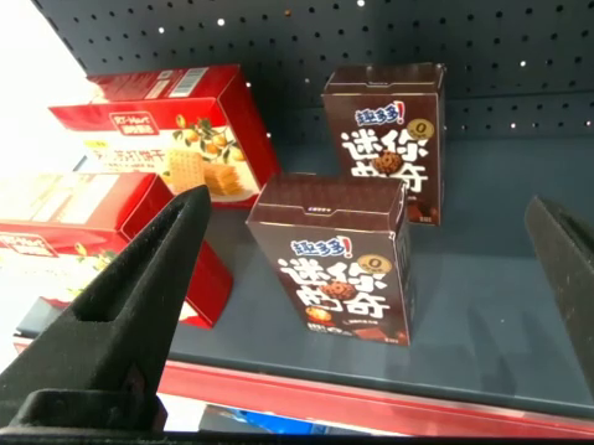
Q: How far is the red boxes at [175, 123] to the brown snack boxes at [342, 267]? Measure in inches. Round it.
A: 9 in
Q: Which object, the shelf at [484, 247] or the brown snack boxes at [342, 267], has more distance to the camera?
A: the shelf
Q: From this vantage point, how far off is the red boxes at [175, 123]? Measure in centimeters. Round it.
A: 39 cm
